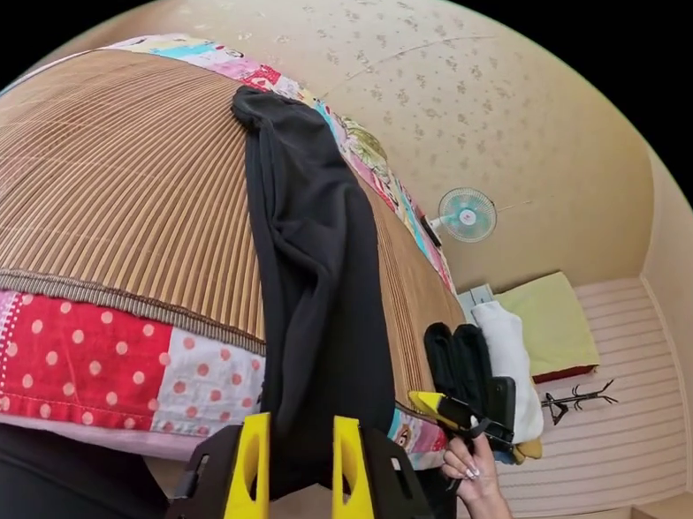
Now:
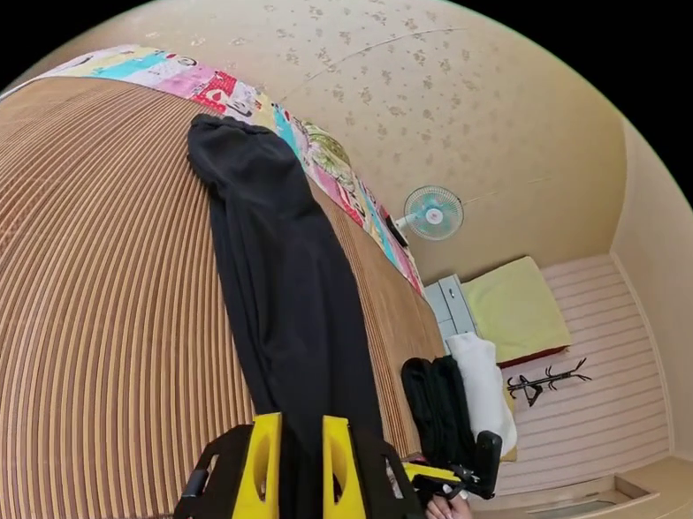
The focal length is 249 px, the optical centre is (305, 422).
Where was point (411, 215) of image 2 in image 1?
[445, 216]
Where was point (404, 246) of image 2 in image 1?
[437, 246]
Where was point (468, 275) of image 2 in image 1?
[501, 287]
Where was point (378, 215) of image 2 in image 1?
[413, 212]
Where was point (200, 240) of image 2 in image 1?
[236, 157]
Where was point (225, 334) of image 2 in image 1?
[245, 212]
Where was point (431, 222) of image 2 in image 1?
[465, 223]
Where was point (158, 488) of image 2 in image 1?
[139, 277]
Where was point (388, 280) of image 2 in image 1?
[417, 261]
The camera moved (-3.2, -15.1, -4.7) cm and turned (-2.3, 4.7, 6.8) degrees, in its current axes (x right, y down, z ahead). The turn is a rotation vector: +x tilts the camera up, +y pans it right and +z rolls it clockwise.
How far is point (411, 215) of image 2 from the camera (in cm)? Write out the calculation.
Match in image 1: (445, 216)
Lens distortion: too large to triangulate
Estimated depth ≈ 119.3 cm
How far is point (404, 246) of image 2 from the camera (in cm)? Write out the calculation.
Match in image 1: (437, 246)
Lens distortion: too large to triangulate
Estimated depth ≈ 133.9 cm
